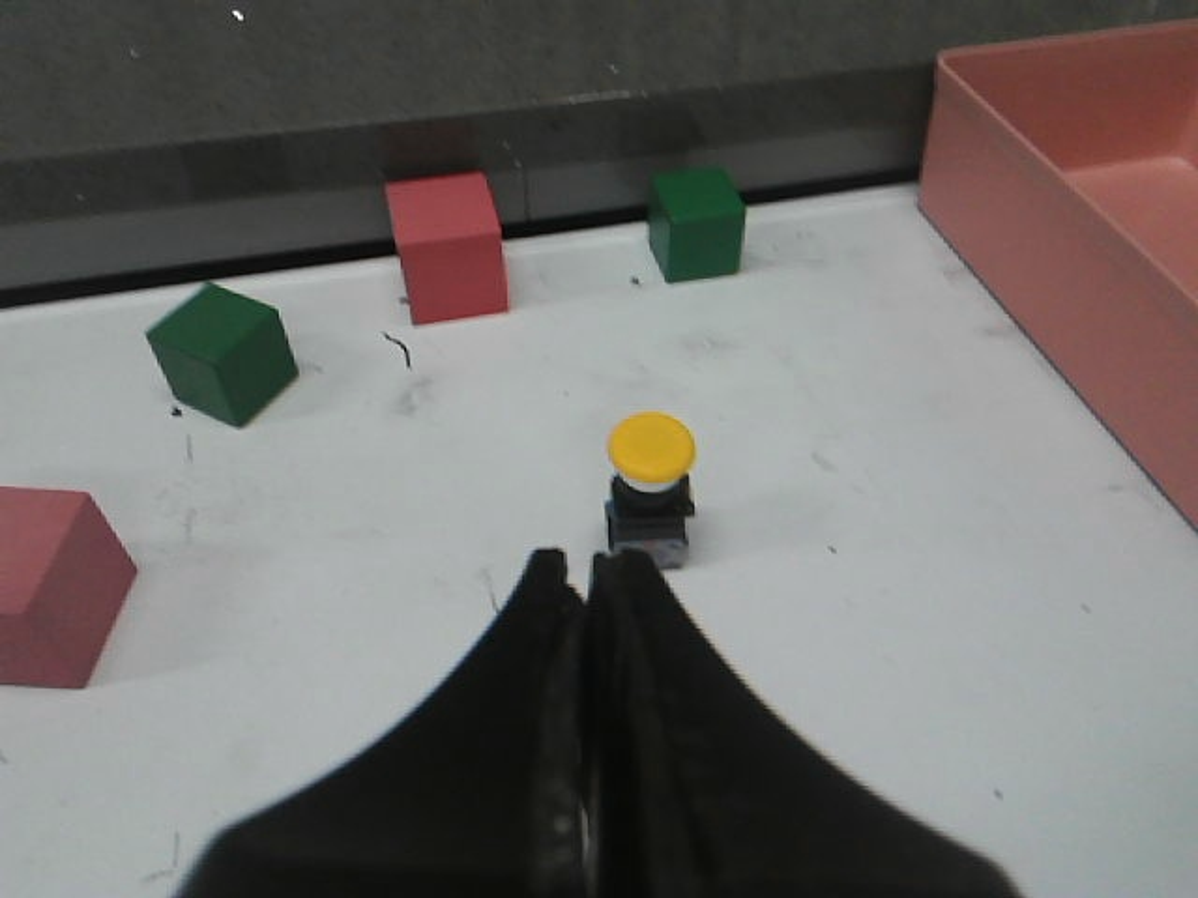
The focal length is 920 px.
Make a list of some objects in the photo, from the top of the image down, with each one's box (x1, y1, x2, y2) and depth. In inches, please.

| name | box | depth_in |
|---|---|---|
| pink box | [919, 21, 1198, 526] | 25.9 |
| green block | [648, 168, 745, 282] | 21.6 |
| red block | [386, 172, 509, 324] | 20.4 |
| green block | [146, 284, 298, 427] | 18.4 |
| red block | [0, 486, 135, 688] | 14.9 |

